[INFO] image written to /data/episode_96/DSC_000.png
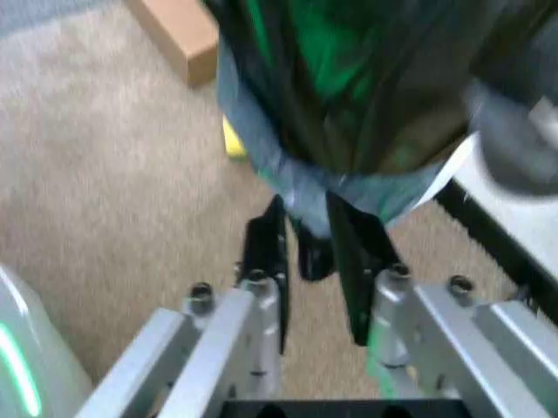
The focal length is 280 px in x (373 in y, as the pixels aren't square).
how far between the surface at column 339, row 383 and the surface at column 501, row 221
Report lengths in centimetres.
37 centimeters
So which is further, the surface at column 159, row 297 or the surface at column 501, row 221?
the surface at column 501, row 221
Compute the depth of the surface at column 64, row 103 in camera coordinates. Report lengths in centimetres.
49 centimeters
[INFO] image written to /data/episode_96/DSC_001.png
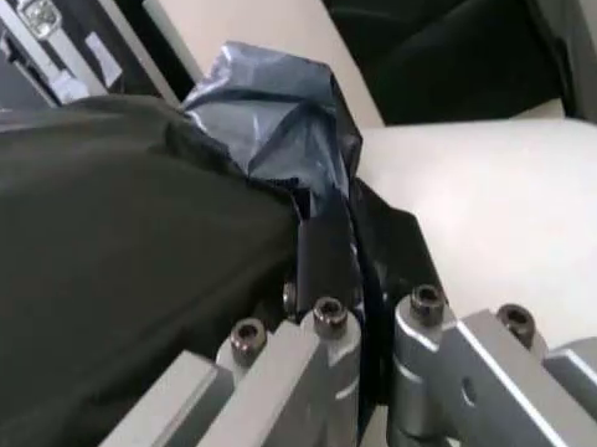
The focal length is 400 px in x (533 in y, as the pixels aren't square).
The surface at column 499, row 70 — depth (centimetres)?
40 centimeters
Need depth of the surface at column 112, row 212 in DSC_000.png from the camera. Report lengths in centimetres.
42 centimeters
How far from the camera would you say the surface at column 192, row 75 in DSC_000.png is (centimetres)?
54 centimeters
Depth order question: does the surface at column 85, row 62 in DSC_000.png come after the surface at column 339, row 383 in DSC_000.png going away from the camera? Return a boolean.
true
